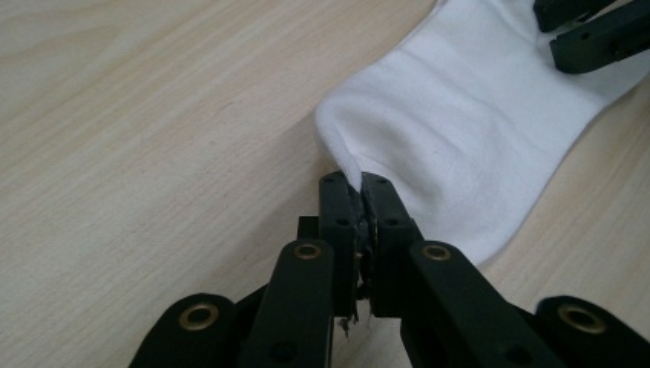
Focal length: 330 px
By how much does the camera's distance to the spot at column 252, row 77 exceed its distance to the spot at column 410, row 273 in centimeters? approximately 7 cm
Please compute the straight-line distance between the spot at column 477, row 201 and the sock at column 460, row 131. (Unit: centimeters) approximately 3 cm
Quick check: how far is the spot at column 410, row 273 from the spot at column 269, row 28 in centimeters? approximately 12 cm
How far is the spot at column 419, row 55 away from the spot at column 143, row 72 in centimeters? approximately 11 cm
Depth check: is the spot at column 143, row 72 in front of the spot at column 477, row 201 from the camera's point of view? nope
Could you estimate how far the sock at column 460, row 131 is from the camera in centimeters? approximately 12 cm
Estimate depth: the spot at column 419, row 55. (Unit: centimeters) approximately 14 cm
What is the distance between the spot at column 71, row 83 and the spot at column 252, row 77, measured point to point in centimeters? approximately 7 cm
